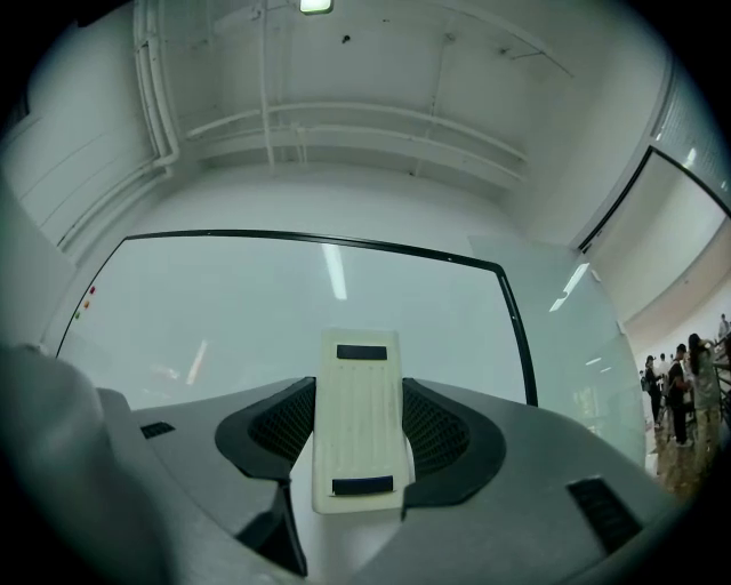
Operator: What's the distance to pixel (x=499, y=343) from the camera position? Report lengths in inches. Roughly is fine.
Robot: About 7 in.
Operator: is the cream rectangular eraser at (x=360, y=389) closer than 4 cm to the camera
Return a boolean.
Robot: false
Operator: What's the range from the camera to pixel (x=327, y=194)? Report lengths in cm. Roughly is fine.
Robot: Its depth is about 112 cm.
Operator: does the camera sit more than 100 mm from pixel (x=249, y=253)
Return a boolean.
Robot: true
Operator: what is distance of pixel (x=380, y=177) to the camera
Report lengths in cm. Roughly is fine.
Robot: Depth: 141 cm.
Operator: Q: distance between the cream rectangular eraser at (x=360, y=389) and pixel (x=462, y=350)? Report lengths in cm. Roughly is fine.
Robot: I'd say 15 cm.
